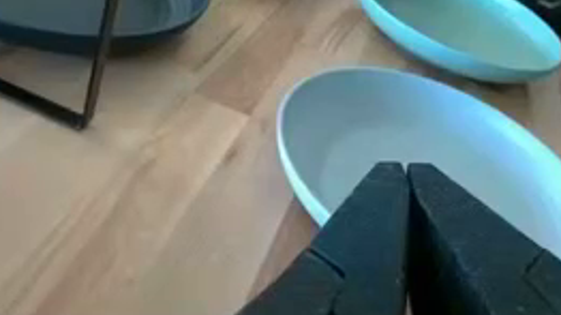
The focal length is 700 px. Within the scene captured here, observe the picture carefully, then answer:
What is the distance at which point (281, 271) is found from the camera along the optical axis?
33.4 cm

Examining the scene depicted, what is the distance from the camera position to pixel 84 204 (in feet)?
1.09

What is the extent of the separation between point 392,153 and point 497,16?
286 mm

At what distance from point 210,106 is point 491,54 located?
30.5cm

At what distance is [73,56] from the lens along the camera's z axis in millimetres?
419

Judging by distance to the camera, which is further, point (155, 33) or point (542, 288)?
point (155, 33)

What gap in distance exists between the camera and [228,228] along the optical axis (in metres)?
0.35

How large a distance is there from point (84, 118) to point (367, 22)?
0.966ft

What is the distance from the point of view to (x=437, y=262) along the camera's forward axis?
0.08m

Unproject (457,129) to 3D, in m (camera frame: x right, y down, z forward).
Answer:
(0.122, -0.019, 0.469)

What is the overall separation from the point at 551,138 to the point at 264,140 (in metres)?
0.24

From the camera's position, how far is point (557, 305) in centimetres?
6.3

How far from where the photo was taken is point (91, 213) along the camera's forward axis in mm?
329

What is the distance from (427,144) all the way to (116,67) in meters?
0.20

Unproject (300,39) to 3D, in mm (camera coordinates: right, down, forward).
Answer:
(16, -91, 529)

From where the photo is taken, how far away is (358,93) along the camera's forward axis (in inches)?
17.79

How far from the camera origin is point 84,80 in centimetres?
40.5

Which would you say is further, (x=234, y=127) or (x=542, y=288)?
(x=234, y=127)

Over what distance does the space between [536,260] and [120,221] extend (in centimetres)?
27.6

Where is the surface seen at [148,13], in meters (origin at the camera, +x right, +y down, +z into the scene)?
(-0.088, -0.098, 0.472)
